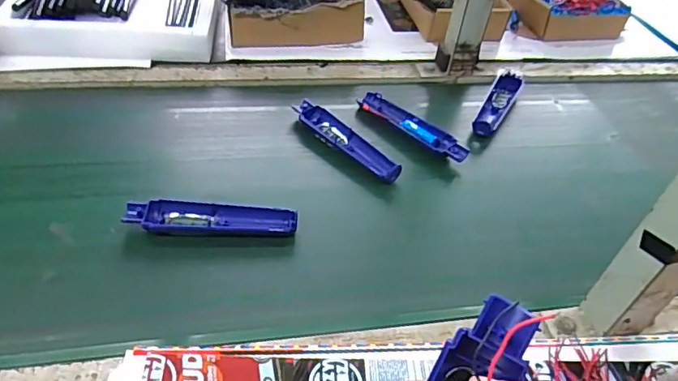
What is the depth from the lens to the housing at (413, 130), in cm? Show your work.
Edge pixels: (363, 97), (466, 157)
True size across the line of sight ≈ 15.8 cm
Size in the image = √((466 − 363)² + (157 − 97)²) = 119 px
Focal length ≈ 530 px
Distance = focal length × true size ÷ size in the image = 530 × 15.8 ÷ 119 = 70.4 cm
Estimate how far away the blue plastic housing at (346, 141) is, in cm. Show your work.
Edge pixels: (294, 106), (394, 181)
True size across the line of sight ≈ 15.7 cm
Size in the image = √((394 − 294)² + (181 − 106)²) = 125 px
Distance = focal length × true size ÷ size in the image = 530 × 15.7 ÷ 125 = 66.6 cm
